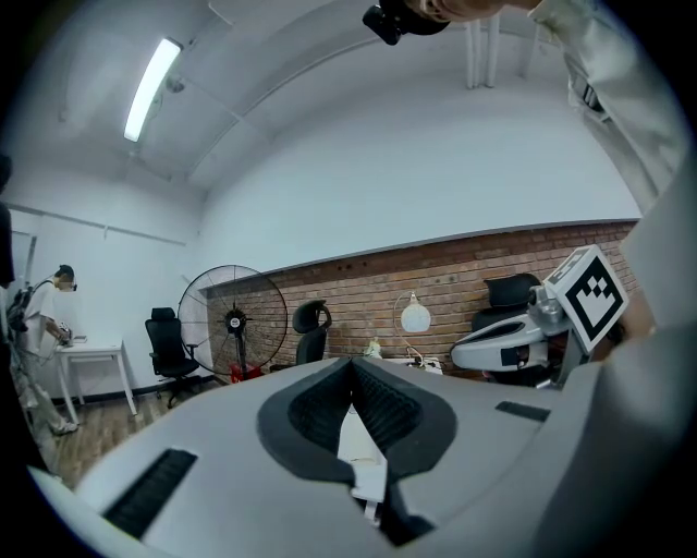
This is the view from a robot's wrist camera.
### what depth is the point at [261, 267] at
1.33 m.

### Which is farther from the spot the photo was taken from, the point at [396, 319] or the point at [277, 204]?
The point at [277, 204].

### Find which of the point at [333, 250] and the point at [241, 246] lies farther from the camera.
The point at [241, 246].

